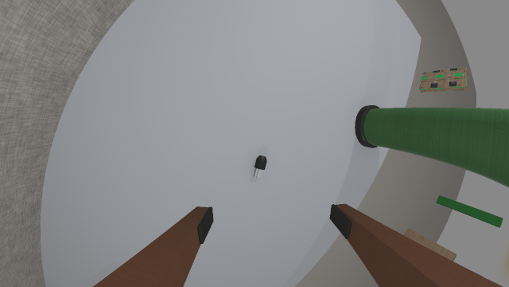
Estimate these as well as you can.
Of the spot at (136, 85) and the plug near (260, 166), the one closer to the gripper's fingertips is the plug near (260, 166).
The horizontal offset in the image from the tool tip to the spot at (280, 214) is 3 cm right.
Right now, the spot at (237, 194) is 20 cm from the gripper tips.
The remaining forward travel before the fingers are even with the spot at (280, 214) is 21 cm.
